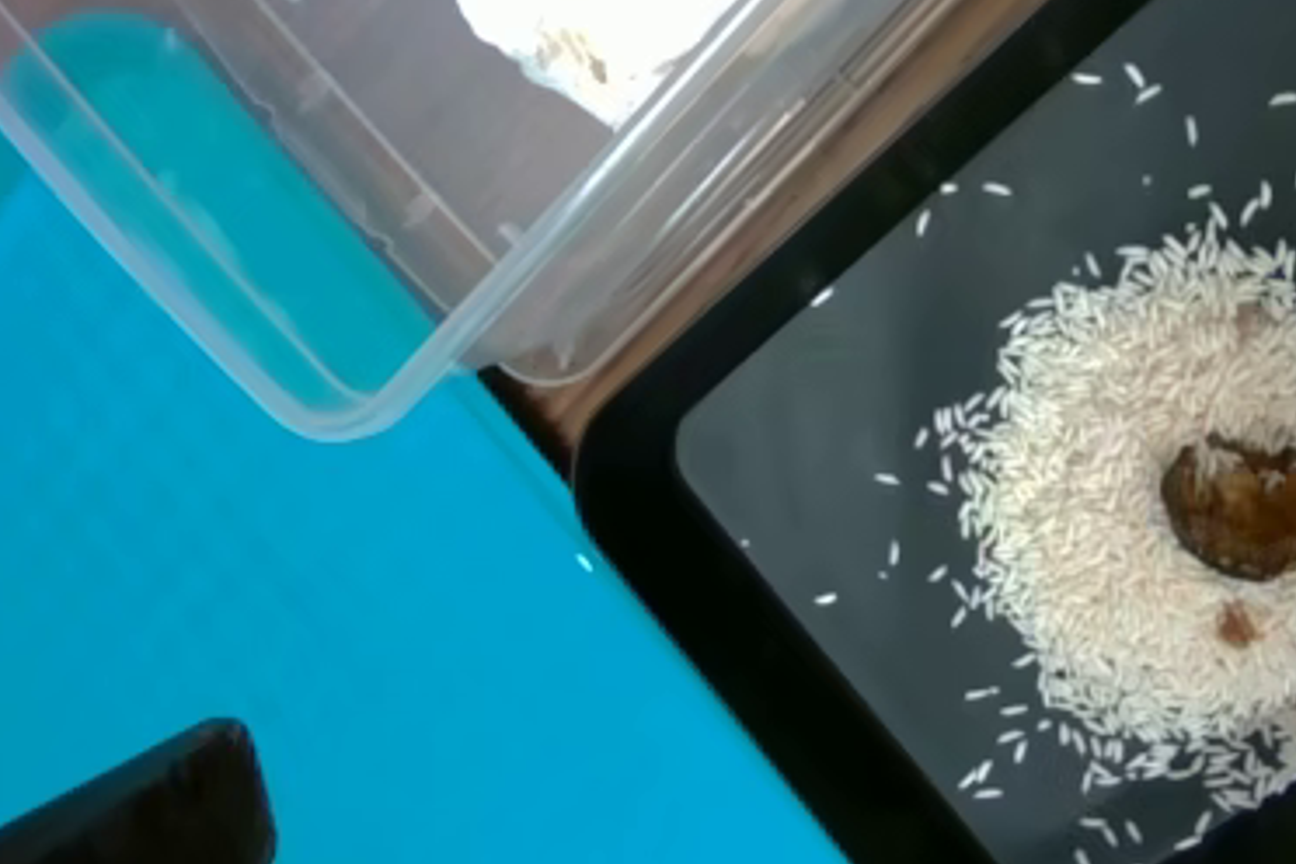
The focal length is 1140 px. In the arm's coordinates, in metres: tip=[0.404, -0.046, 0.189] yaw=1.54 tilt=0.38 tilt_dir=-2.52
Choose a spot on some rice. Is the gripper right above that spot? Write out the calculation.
Rice: at (1161, 552)
Going straight down, the gripper lands at: (992, 419)
Error right in the image ≈ 0.042 m
Error up in the image ≈ -0.030 m
Image right, in the arm's axes = (cos(yaw), sin(yaw)) = (cos(1.54), sin(1.54)) = (0.031, 1.000)
Image up, in the arm's axes = (-sin(yaw), cos(yaw)) = (-1.000, 0.031)
Move = error right × image right + error up × image up = 0.042 × (0.031, 1.000) + (-0.030) × (-1.000, 0.031) = (0.031, 0.041) m
Goal = tip + move = (0.404, -0.046) + (0.031, 0.041) = (0.435, -0.005) m
Distance to move = √(0.031² + 0.041²) = 0.051 m
Lined up (within 0.02 m)? 0.051 ≥ 0.02, so no
